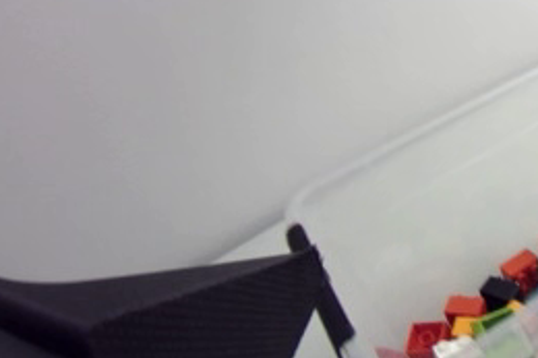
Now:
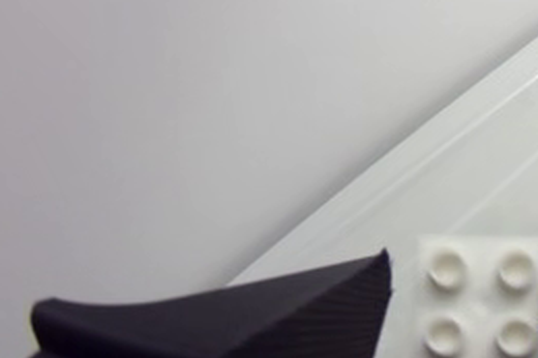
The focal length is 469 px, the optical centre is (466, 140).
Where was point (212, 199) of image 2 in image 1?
[284, 150]
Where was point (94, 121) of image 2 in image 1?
[201, 72]
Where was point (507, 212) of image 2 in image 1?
[507, 165]
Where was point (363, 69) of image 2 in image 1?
[420, 64]
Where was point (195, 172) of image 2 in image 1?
[275, 126]
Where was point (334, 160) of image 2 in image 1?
[387, 135]
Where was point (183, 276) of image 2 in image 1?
[248, 209]
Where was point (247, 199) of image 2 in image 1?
[312, 155]
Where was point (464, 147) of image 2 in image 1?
[481, 112]
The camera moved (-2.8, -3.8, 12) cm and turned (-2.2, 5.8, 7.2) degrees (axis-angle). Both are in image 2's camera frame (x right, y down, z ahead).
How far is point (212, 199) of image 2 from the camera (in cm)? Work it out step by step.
Match in image 1: (284, 150)
Lens distortion: too large to triangulate
Depth ≈ 43.9 cm
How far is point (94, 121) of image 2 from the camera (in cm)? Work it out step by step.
Match in image 1: (201, 72)
Lens distortion: too large to triangulate
Depth ≈ 33.3 cm
